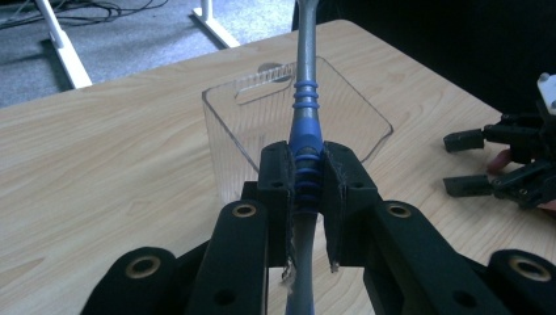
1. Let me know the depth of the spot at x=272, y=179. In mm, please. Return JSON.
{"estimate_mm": 82}
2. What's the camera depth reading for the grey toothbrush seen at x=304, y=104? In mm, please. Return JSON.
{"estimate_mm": 112}
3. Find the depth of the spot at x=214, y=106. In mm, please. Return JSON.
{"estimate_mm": 196}
